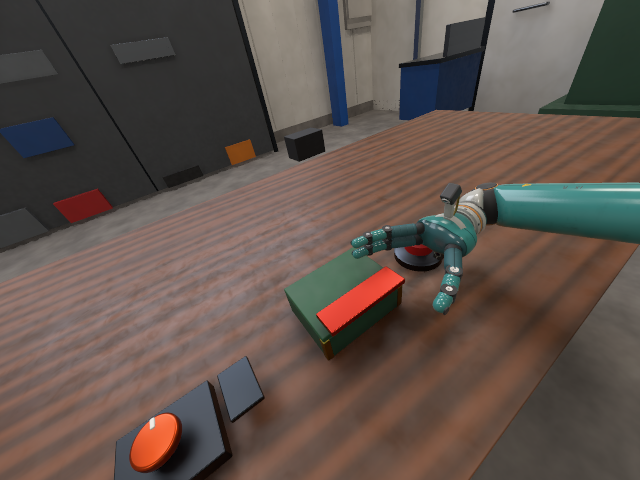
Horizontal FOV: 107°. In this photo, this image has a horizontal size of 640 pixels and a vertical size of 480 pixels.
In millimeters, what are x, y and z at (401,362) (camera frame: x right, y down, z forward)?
(118, 177, 345)

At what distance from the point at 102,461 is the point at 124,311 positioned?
0.956 ft

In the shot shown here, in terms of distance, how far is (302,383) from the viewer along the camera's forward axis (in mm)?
346

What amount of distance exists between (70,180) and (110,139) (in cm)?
73.7

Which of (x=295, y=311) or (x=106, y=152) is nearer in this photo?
(x=295, y=311)

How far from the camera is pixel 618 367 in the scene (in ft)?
3.327

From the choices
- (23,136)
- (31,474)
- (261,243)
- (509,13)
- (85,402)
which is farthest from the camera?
(509,13)

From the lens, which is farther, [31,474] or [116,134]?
[116,134]

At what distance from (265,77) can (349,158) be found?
4.401 m

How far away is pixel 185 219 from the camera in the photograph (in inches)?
33.03

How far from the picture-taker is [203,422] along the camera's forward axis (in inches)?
12.05

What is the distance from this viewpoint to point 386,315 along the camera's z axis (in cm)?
40.9

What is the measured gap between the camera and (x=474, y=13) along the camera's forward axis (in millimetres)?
3607

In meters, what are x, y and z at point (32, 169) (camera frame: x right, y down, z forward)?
(-3.489, -0.856, 2.892)

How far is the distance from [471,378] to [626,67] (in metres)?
3.881

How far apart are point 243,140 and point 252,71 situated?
102.7 centimetres

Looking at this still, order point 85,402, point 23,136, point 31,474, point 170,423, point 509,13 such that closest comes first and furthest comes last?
1. point 170,423
2. point 31,474
3. point 85,402
4. point 23,136
5. point 509,13

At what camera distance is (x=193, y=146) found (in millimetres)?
3710

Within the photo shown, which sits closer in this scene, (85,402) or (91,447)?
(91,447)

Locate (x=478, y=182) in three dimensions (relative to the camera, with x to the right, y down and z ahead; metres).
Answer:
(0.466, -0.169, 0.701)

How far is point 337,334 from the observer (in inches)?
13.60

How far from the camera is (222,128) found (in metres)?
3.824

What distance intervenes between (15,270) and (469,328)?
13.668 feet
